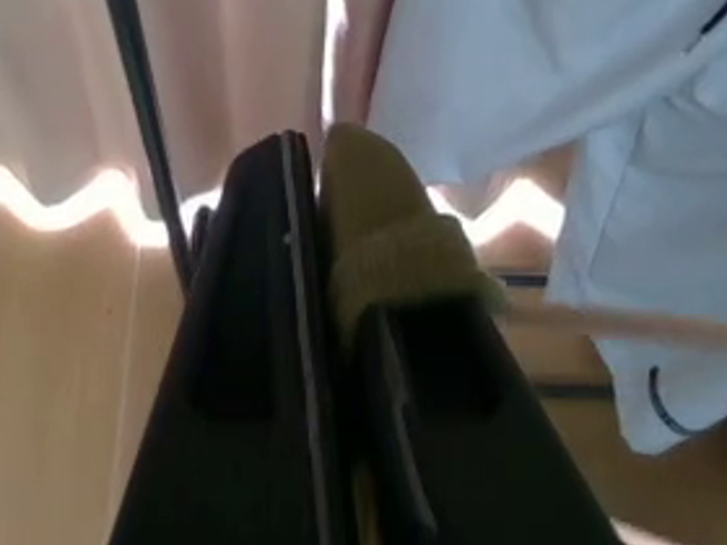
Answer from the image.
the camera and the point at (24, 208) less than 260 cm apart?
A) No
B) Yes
B
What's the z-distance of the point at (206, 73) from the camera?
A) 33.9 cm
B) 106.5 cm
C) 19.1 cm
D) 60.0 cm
B
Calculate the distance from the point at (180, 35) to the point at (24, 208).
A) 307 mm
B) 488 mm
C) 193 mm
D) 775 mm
B
